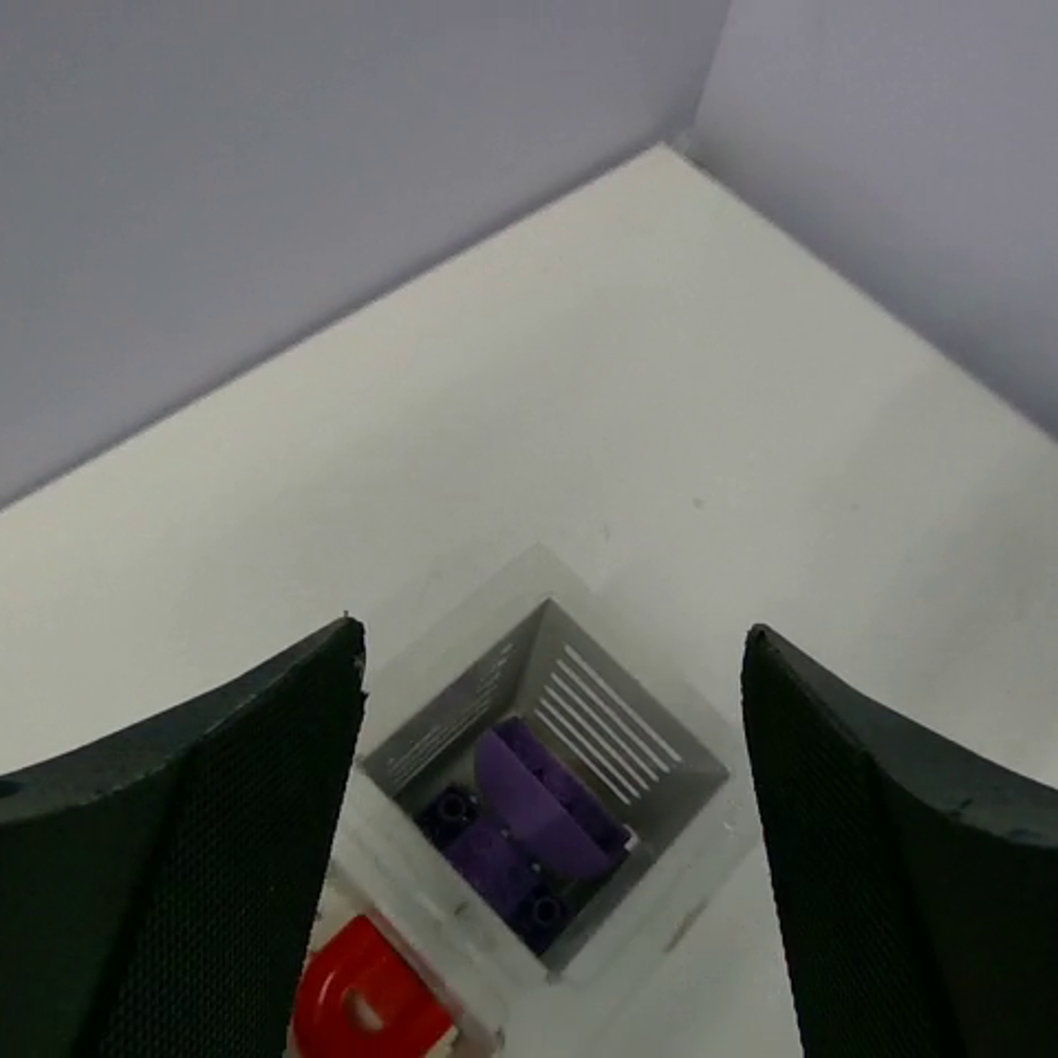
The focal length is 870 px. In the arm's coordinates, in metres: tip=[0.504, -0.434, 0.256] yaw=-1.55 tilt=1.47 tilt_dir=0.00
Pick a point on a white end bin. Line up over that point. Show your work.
White end bin: pixel (655, 849)
Where the gripper would land: (472, 864)
Gap right in the picture ~ 0.049 m
Gap up in the picture ~ -0.006 m
Picture right, in the arm's axes = (cos(yaw), sin(yaw)) = (cos(-1.55), sin(-1.55)) = (0.021, -1.000)
Picture up, in the arm's axes = (-sin(yaw), cos(yaw)) = (1.000, 0.021)
Move = gap right * picture right + gap up * picture up = 0.049 * (0.021, -1.000) + (-0.006) * (1.000, 0.021) = (-0.005, -0.049) m
New position = tip + move = (0.504, -0.434) + (-0.005, -0.049) = (0.499, -0.483) m
Length of the move = sqrt((-0.005)**2 + (-0.049)**2) = 0.049 m
Lined up before moving (within 0.02 m)? 0.049 >= 0.02, so no
